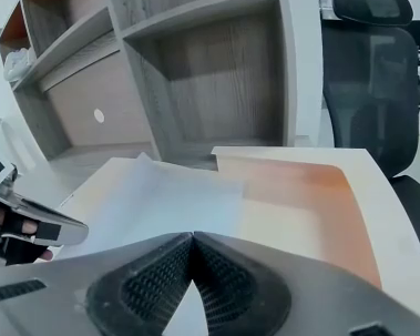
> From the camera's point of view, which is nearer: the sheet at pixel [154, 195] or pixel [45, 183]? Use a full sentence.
Depth-wise, of the sheet at pixel [154, 195] and pixel [45, 183], the nearer is the sheet at pixel [154, 195].
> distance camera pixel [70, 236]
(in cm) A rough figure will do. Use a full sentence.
The depth of pixel [70, 236] is 16 cm.
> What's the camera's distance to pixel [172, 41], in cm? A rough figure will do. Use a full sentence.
From the lens, pixel [172, 41] is about 30 cm away.
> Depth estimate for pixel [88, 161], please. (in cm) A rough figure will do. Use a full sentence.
Pixel [88, 161] is at a depth of 46 cm.
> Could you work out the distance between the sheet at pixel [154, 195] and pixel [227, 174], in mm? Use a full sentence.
The 3D distance between the sheet at pixel [154, 195] and pixel [227, 174] comes to 134 mm.
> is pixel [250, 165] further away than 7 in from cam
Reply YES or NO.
YES
